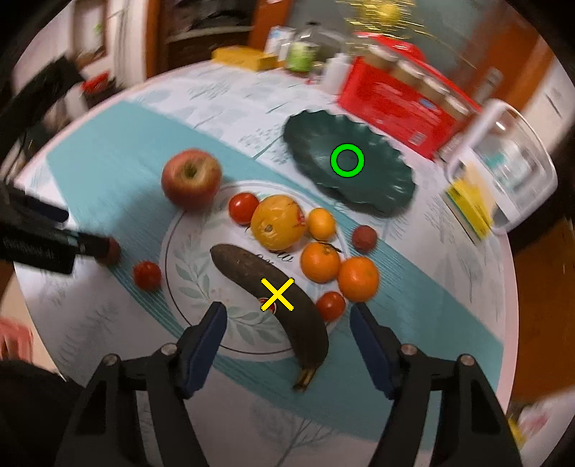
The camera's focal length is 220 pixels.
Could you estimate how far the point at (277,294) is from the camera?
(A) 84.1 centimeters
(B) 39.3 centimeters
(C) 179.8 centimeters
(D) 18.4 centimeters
(D) 18.4 centimeters
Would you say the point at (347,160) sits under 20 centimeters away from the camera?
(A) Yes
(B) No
(B) No
